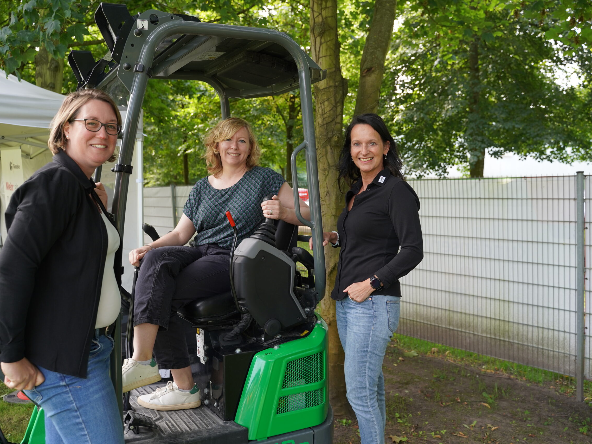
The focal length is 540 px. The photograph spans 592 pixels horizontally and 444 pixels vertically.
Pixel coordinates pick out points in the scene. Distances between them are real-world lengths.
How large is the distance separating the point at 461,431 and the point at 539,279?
1583 mm

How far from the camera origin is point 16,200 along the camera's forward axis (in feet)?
5.19

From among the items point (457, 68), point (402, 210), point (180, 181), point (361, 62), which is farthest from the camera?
point (180, 181)

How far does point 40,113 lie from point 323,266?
144 inches

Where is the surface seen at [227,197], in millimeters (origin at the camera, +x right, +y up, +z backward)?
(-351, 125, -2779)

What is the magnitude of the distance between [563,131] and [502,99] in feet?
5.42

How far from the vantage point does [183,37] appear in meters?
2.38

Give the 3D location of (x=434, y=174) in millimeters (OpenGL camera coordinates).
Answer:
(3987, 1357, -15588)

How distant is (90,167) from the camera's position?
1804 millimetres

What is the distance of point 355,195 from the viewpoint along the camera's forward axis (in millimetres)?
2756

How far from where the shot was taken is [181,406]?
2721 mm

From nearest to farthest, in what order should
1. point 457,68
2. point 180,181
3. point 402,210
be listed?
point 402,210 → point 457,68 → point 180,181

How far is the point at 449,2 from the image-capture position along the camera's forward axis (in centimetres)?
487

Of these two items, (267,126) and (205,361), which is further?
(267,126)

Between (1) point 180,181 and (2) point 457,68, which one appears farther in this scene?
(1) point 180,181

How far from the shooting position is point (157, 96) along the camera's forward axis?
9.36 metres

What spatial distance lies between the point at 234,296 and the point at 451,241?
3.49 m

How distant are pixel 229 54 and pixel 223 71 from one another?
0.30m

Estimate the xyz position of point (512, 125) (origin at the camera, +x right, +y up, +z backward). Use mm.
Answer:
(5226, 2322, -13057)

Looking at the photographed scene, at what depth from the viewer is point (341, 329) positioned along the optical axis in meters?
2.82

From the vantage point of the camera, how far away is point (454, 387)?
4.69 m

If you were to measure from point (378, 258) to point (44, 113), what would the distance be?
386 cm
